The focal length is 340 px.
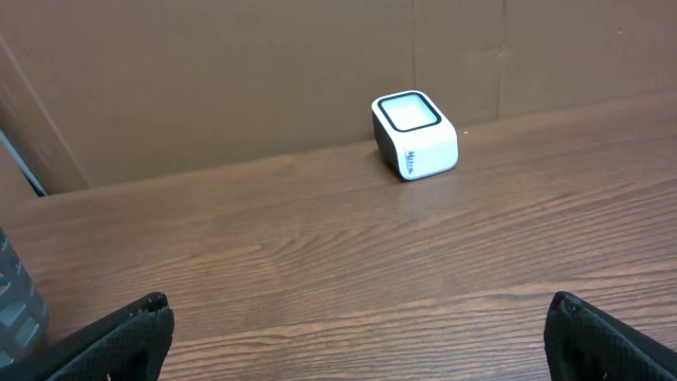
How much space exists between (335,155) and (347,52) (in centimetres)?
16.9

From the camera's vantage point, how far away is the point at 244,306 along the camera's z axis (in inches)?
12.82

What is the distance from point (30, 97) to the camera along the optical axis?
1.914ft

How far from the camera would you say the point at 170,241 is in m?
0.44

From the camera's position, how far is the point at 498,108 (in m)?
0.62

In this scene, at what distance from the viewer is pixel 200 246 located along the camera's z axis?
0.42 m

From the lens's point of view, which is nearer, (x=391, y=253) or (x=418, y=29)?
(x=391, y=253)

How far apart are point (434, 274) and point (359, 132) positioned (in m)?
0.37

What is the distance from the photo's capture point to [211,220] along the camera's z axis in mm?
471

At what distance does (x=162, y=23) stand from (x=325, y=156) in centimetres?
32.9

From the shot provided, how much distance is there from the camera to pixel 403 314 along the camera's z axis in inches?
11.40

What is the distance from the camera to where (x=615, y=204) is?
1.208 feet

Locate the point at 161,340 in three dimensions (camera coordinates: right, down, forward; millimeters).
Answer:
(-49, 41, 94)

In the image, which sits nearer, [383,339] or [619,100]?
[383,339]

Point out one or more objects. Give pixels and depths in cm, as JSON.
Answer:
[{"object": "cardboard wall", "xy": [264, 73], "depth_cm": 57.6}]

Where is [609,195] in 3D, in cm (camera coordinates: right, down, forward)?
(30.4, 0.4, 38.4)

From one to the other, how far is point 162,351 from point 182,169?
24.85 inches
